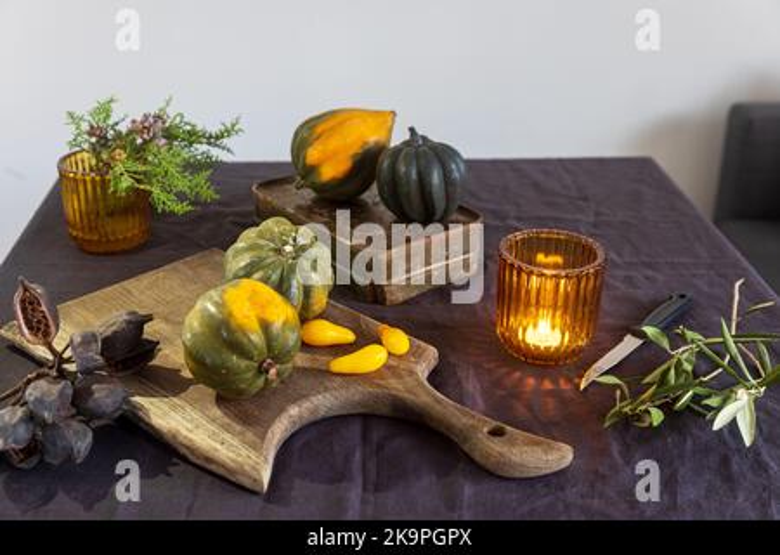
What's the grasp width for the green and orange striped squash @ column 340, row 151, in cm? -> It's about 8.5 centimetres across.
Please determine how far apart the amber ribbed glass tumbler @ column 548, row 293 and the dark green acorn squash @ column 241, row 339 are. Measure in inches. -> Estimated: 10.3 inches.
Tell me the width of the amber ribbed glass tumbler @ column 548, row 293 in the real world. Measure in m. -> 0.085 metres wide.
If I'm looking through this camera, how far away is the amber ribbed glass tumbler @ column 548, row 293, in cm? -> It's 115.5 centimetres away.
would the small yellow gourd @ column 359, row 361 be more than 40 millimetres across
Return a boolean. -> false
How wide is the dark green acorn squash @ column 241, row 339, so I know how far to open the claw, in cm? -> Somewhere near 9.1 centimetres.
